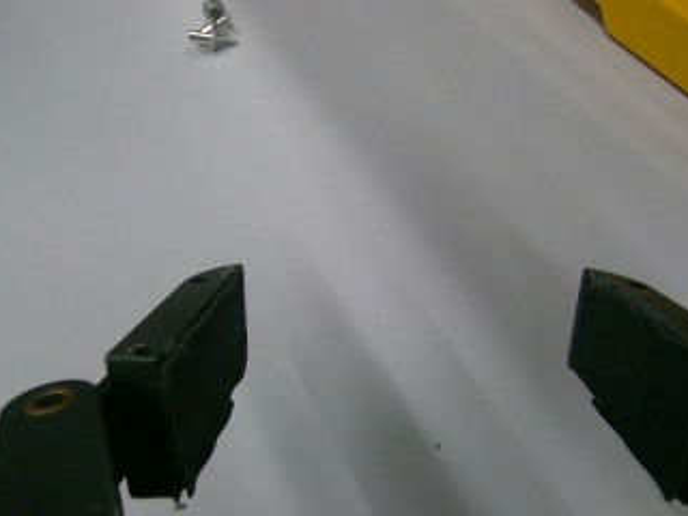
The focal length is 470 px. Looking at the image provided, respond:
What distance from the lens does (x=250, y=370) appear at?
14.5 centimetres

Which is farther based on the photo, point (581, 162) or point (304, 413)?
point (581, 162)

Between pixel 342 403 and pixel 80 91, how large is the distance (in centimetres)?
17.9

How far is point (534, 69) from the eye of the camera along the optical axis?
0.187 meters

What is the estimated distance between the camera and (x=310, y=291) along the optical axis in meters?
0.154

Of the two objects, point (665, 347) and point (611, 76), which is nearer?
point (665, 347)

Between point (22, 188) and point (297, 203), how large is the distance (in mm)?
112

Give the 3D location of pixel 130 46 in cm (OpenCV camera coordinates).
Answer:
(-9.9, -9.8, 21.9)

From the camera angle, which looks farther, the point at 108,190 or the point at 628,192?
the point at 108,190

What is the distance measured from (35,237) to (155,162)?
0.168ft

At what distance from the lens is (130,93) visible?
0.205 meters

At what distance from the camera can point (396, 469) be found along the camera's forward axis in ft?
0.420

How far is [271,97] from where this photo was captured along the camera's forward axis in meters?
0.194

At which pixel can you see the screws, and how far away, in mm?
[209,31], 210 mm

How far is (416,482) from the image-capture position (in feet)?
0.414

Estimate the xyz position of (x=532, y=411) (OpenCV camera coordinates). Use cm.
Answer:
(5.4, 4.4, 13.2)

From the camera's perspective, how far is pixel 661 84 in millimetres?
181

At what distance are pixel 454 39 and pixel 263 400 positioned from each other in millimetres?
164
